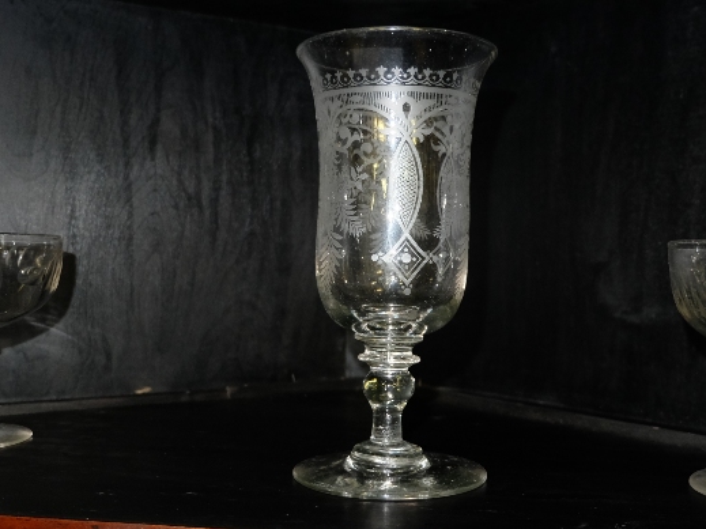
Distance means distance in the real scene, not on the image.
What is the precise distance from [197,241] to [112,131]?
153mm

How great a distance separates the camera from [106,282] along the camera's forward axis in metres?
1.09

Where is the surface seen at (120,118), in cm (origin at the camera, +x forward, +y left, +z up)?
(110, 25, 16)

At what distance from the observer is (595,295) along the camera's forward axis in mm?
1011

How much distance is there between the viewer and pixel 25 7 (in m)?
1.04

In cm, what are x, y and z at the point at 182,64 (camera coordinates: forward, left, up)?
(113, 19, 22)

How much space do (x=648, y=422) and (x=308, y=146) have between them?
520 millimetres

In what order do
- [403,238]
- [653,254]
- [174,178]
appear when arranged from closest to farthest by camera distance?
[403,238] → [653,254] → [174,178]

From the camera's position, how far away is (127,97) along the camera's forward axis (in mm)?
1100

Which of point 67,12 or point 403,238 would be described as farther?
point 67,12

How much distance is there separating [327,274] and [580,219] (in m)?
0.39

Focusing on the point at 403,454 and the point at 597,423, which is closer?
the point at 403,454

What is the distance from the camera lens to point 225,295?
45.8 inches

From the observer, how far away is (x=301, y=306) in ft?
3.99

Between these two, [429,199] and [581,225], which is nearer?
[429,199]

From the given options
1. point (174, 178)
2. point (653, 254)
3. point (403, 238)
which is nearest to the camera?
point (403, 238)

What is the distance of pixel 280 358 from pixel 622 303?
16.6 inches

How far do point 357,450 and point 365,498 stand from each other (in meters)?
0.08

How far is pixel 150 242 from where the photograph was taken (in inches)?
44.0

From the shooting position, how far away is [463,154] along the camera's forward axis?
0.75m

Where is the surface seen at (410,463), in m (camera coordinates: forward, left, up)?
(0.75, -0.04, -0.15)

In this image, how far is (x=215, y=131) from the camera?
1151mm

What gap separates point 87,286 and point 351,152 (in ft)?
1.52
